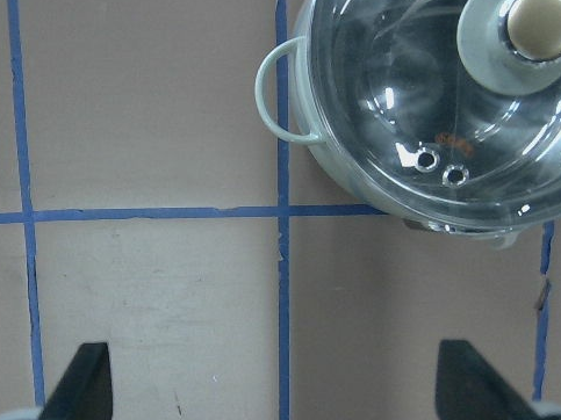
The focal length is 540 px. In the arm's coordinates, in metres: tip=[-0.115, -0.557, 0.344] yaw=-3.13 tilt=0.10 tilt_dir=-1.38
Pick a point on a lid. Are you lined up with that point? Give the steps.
Lid: at (454, 129)
Spot straight below the gripper: (262, 224)
Offset right in the image ≈ 0.156 m
Offset up in the image ≈ 0.080 m
Image right, in the arm's axes = (cos(yaw), sin(yaw)) = (cos(-3.13), sin(-3.13)) = (-1.000, -0.012)
Image up, in the arm's axes = (-sin(yaw), cos(yaw)) = (0.012, -1.000)
Move = offset right × image right + offset up × image up = 0.156 × (-1.000, -0.012) + 0.080 × (0.012, -1.000) = (-0.155, -0.082) m
New position = tip + move = (-0.115, -0.557) + (-0.155, -0.082) = (-0.270, -0.639) m
Distance to move = √((-0.155)² + (-0.082)²) = 0.175 m
Lined up (within 0.02 m)? 0.175 ≥ 0.02, so no
